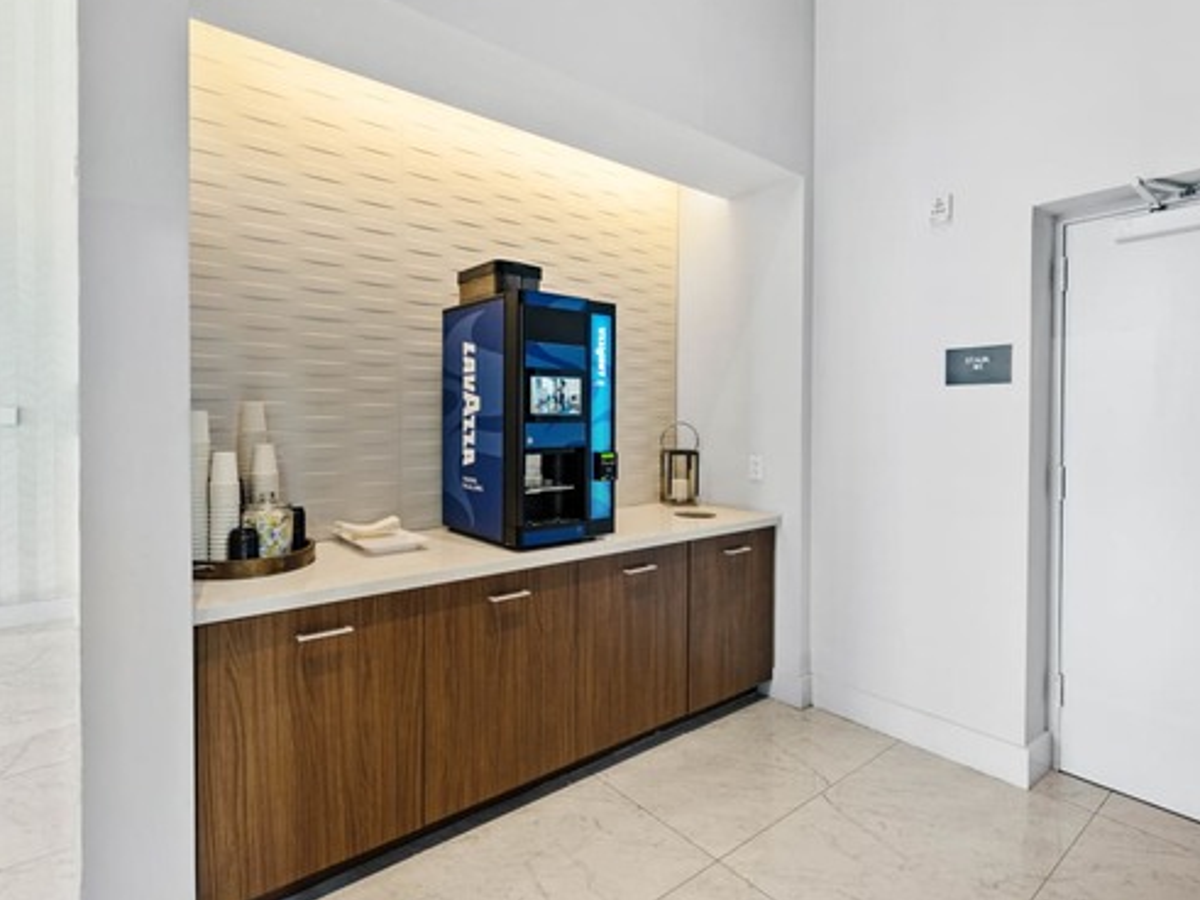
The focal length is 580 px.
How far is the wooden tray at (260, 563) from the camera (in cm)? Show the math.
Opposite edges: (192, 575), (316, 554)
Actual span: about 37.2 cm
Span in the image = sqrt((316 - 192)^2 + (575 - 554)^2) = 126 px
Distance = focal length * actual span / span in the image = 580 * 37.2 / 126 = 171.2 cm
